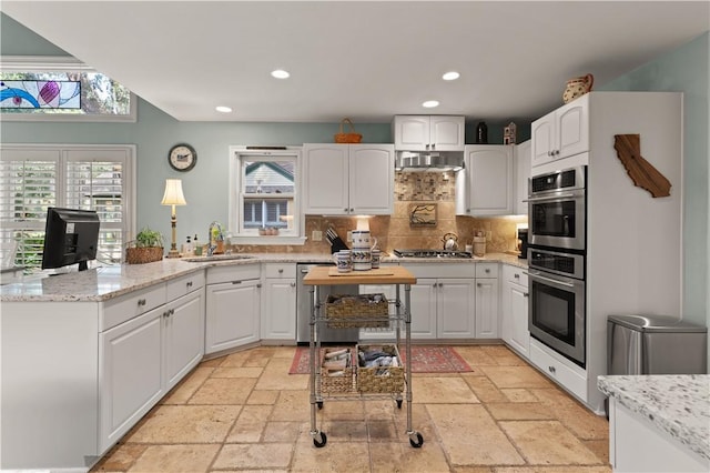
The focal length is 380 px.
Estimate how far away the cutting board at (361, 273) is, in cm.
207.2
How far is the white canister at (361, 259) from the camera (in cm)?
211.3
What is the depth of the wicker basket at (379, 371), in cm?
213.9
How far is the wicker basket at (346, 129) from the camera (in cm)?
416.4
